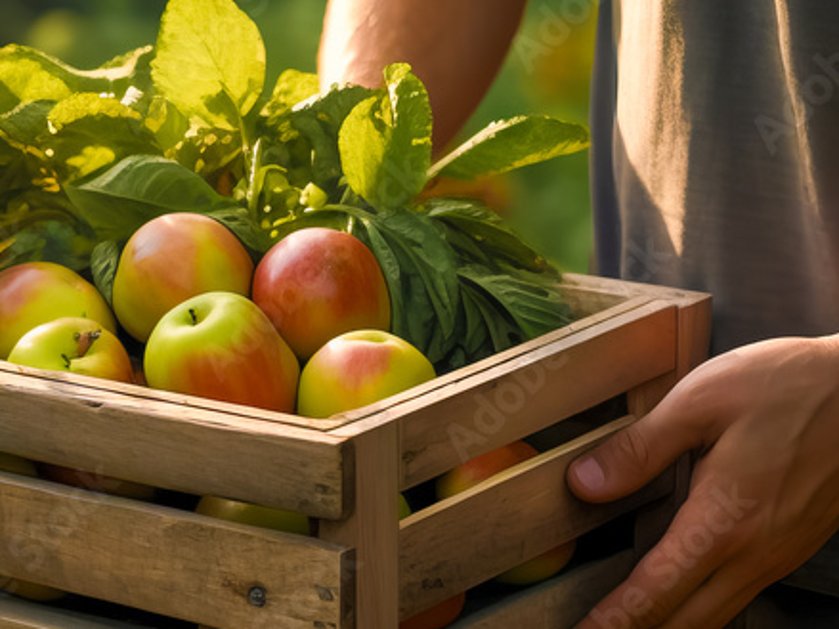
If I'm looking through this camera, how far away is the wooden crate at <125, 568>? About 1.25 meters
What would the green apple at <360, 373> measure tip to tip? About 0.06 meters
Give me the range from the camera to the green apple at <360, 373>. About 1.29 meters
